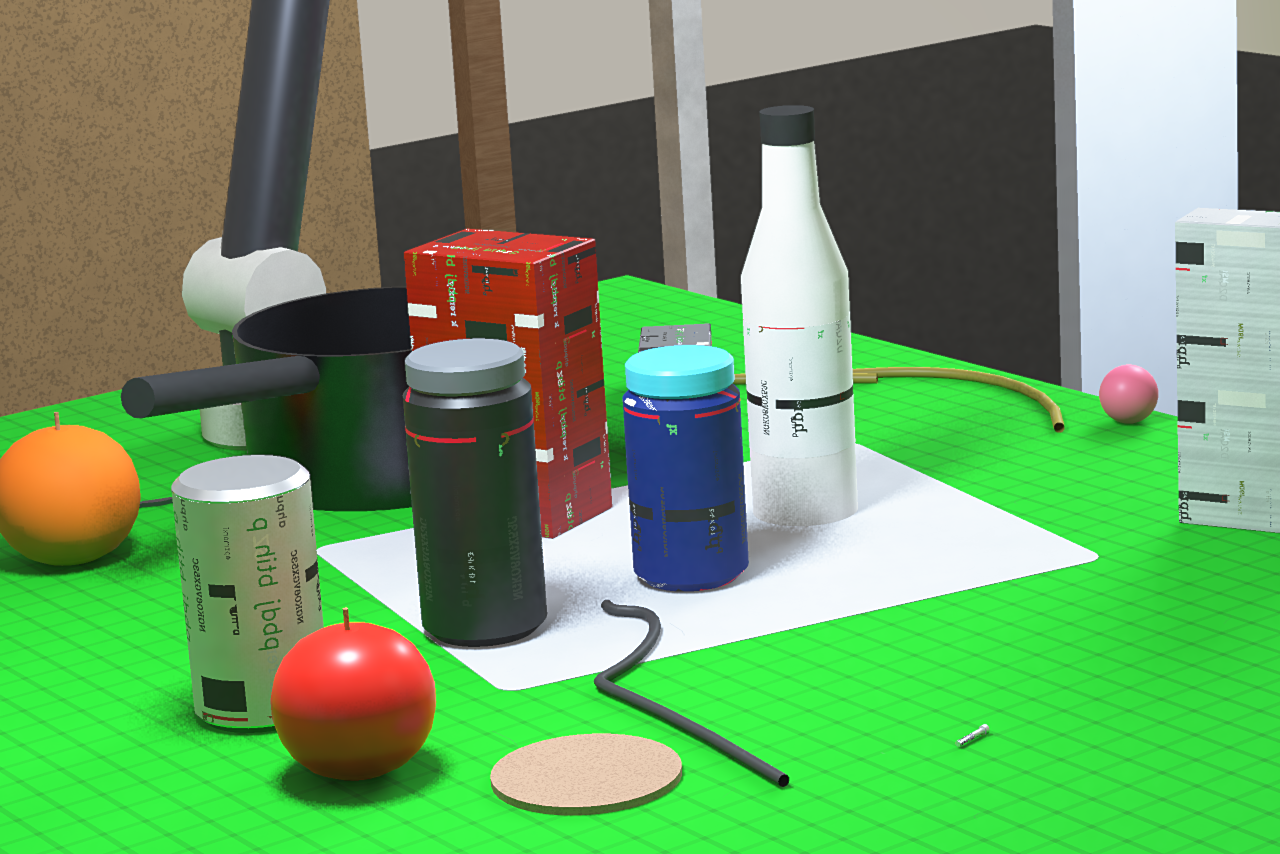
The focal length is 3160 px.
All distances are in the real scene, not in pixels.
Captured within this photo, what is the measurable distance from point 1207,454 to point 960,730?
0.33m

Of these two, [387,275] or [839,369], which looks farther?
[387,275]

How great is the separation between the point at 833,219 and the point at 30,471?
4267 mm

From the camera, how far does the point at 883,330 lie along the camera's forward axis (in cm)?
511.5

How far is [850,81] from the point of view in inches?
289.67

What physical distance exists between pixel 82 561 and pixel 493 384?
1.069 feet

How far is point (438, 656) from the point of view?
1605 millimetres

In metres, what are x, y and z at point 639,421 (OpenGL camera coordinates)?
(0.000, 0.003, -1.656)

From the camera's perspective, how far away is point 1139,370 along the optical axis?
6.302ft

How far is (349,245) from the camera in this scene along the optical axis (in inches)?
141.65

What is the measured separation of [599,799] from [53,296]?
210.1 cm

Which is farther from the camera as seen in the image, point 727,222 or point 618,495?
point 727,222

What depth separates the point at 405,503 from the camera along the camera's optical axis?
6.079 ft

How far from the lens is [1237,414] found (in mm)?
1706

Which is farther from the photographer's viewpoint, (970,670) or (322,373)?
(322,373)

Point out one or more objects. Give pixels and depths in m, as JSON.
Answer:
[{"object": "coaster", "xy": [586, 774], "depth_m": 1.431}, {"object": "ball", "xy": [1128, 394], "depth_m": 1.913}]

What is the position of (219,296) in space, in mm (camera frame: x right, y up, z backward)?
(-263, 82, -1976)

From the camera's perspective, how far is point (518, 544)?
1601mm
